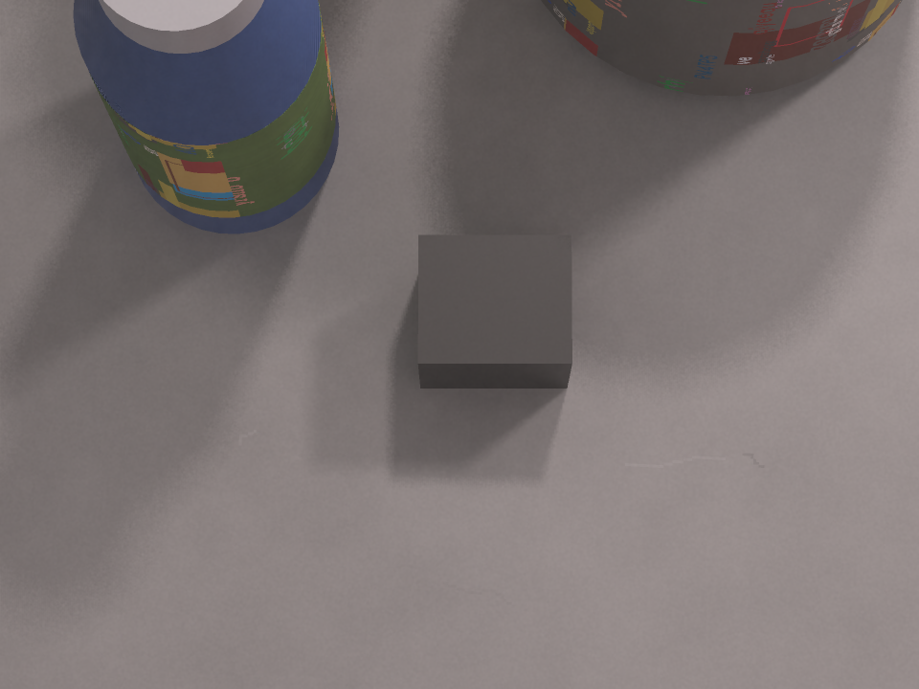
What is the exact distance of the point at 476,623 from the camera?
1.852ft

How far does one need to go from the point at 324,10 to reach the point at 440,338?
3.28 inches

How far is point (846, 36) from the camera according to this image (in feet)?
1.831

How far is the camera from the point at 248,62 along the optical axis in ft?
1.593

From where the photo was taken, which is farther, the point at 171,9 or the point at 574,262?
the point at 574,262

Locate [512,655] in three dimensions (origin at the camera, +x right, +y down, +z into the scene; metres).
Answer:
(0.010, 0.062, 0.563)

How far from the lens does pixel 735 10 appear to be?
521 millimetres

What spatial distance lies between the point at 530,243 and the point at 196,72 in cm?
9.2

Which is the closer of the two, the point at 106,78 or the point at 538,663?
the point at 106,78

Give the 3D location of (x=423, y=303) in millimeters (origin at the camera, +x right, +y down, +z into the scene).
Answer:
(-7, -8, 547)

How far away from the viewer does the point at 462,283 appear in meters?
0.547

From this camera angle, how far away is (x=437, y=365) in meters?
0.546

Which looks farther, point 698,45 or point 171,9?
point 698,45

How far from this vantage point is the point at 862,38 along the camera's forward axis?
57.2 cm

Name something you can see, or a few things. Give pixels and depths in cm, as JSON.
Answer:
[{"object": "block", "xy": [495, 311], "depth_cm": 54.6}]

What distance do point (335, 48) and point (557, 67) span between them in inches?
1.80

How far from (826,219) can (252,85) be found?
0.143 m

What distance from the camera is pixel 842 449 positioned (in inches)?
22.46
